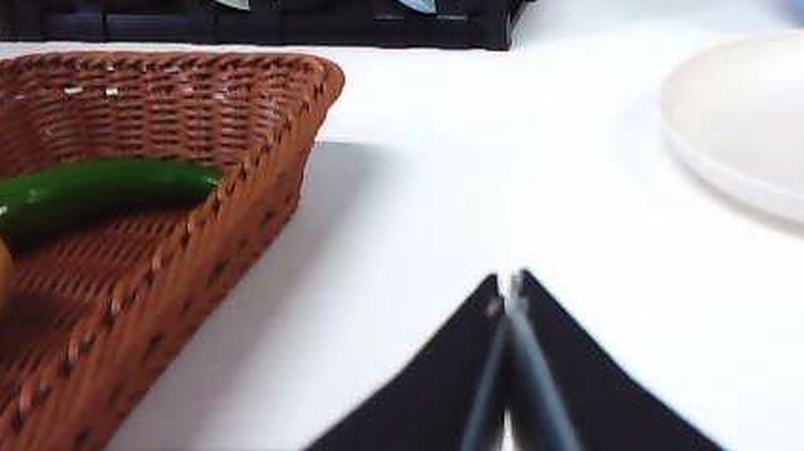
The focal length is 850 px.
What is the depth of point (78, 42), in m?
0.670
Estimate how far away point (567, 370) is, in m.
0.098
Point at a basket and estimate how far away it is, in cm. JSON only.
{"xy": [122, 108], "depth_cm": 44.7}
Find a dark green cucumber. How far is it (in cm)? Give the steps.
Position in the image: (36, 207)
Opposite edges: (68, 163), (83, 222)
Span in the image = √((83 - 68)² + (222 - 163)²) = 61 px
Physical span ≈ 2.7 cm
Depth = focal length × physical span / span in the image = 850 × 2.7 / 61 = 37.6 cm
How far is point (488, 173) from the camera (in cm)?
45.0
